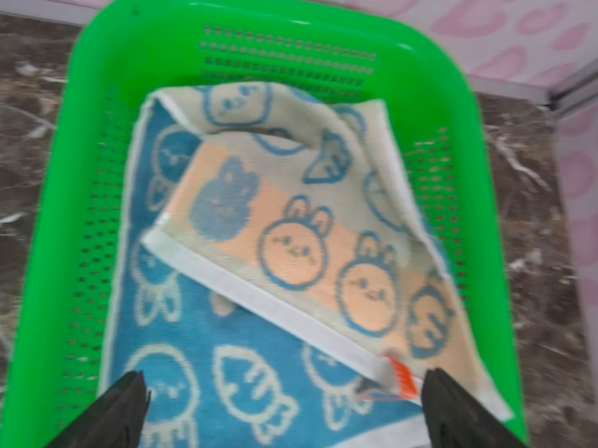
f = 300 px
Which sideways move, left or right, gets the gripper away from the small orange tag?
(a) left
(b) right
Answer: (a)
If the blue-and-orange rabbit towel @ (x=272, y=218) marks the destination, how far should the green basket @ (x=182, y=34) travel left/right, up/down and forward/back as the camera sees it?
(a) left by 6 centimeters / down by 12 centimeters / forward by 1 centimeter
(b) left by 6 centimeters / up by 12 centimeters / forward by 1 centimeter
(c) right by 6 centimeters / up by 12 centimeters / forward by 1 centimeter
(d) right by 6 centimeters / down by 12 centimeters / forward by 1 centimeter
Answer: (d)
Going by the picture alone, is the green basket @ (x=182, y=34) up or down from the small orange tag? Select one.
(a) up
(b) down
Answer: (a)
